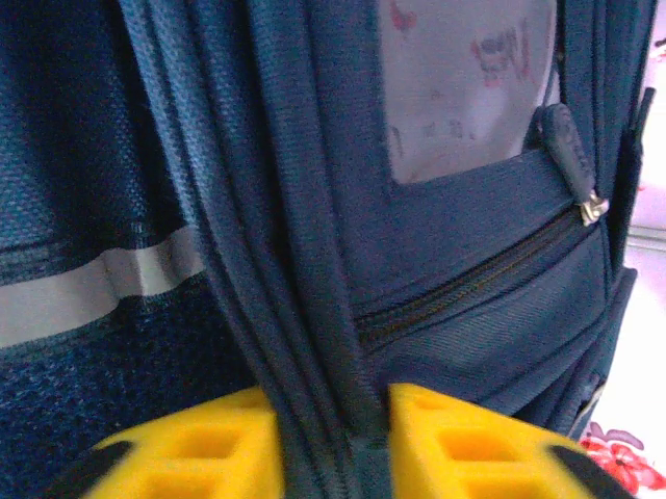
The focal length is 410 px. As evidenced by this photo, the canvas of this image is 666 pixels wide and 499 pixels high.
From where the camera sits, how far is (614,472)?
2.060ft

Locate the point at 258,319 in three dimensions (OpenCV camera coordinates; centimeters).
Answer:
(-1.4, 1.4, 7.9)

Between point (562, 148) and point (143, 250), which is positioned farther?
point (562, 148)

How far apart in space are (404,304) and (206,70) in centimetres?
7.5

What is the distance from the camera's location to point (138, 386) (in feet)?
0.300

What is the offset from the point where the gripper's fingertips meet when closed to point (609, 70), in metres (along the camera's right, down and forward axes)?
(0.123, -0.110, 0.087)

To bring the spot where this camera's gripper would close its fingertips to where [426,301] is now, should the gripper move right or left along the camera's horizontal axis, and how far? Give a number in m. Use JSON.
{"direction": "right", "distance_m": 0.026}

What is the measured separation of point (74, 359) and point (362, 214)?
0.229 feet

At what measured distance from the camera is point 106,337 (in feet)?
0.286

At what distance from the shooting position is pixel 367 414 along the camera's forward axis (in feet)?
0.292

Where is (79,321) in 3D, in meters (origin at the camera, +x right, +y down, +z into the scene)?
(-0.052, 0.015, 0.084)

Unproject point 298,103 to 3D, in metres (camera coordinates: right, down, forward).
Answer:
(-0.006, -0.026, 0.073)

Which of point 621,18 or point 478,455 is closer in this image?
point 478,455

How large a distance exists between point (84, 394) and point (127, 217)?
0.129 ft

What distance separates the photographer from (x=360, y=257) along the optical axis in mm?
99

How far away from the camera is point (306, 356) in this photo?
0.278 ft

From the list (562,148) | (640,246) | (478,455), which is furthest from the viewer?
(640,246)

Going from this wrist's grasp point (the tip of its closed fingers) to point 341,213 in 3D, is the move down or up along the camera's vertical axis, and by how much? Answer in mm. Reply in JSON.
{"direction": "up", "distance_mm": 38}

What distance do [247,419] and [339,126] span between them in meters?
0.060

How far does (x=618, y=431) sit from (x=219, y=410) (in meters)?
0.781

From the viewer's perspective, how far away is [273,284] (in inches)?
3.19

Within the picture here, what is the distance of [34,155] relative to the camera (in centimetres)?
7.6

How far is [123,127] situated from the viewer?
82 mm

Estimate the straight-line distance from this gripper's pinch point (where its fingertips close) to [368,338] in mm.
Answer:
13

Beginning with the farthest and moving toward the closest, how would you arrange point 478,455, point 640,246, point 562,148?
point 640,246 → point 562,148 → point 478,455

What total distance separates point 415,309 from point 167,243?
2.67 inches

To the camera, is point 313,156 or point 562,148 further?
point 562,148
